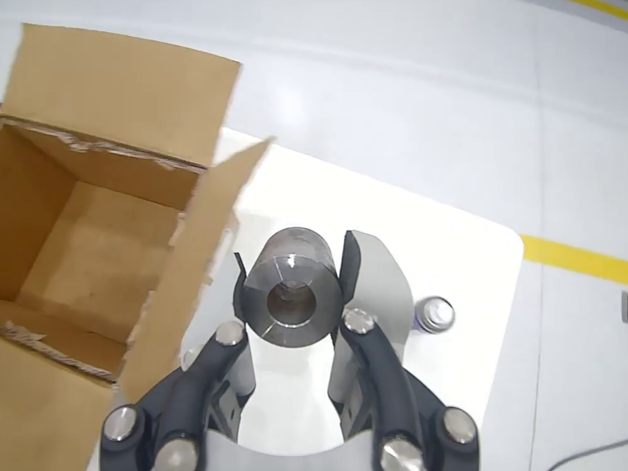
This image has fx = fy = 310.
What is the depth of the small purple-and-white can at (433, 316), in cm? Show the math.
True span ~ 4.3 cm
Edges: (432, 334), (436, 296)
Apparent span = sqrt((436 - 432)**2 + (334 - 296)**2) = 38 px
Depth = focal length * true span / apparent span = 310 * 4.3 / 38 = 35.1 cm
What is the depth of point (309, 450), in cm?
38.8
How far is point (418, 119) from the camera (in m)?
1.284
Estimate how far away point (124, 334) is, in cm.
42.4
